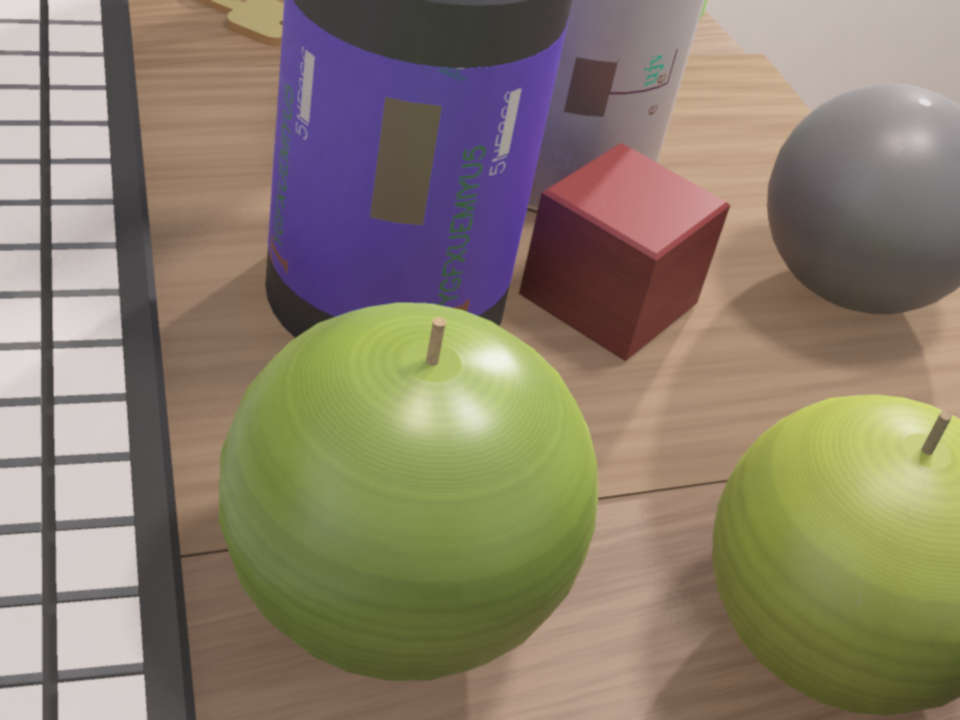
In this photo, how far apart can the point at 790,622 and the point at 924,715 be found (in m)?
0.057

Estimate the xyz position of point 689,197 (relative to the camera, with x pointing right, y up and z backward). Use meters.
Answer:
(0.058, 0.045, -0.384)

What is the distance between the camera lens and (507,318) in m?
0.393

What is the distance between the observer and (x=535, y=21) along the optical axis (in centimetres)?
31.0

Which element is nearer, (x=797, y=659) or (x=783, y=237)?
(x=797, y=659)

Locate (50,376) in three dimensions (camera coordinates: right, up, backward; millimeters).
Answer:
(-102, -4, -331)

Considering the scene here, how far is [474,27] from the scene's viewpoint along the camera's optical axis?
0.302 m

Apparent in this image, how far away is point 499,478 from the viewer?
0.842 feet

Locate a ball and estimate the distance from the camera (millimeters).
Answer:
(872, 199), 376 millimeters

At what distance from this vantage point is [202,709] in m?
0.287

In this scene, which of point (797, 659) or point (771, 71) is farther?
point (771, 71)

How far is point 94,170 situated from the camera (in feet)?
1.271

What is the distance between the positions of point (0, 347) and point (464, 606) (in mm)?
143

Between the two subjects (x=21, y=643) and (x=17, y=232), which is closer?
(x=21, y=643)

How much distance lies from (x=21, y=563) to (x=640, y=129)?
22.1 cm

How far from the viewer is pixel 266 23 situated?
1.597 ft

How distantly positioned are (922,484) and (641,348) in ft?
0.407

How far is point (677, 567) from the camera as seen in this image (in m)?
0.336
